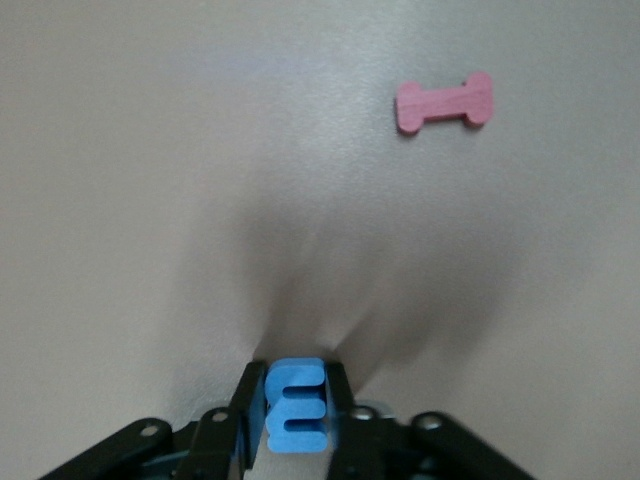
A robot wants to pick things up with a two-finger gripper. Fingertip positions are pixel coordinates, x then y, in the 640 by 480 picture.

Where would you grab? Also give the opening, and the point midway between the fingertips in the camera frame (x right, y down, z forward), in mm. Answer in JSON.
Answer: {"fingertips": [[360, 122], [522, 83]], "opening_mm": 57, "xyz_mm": [41, -49, 135]}

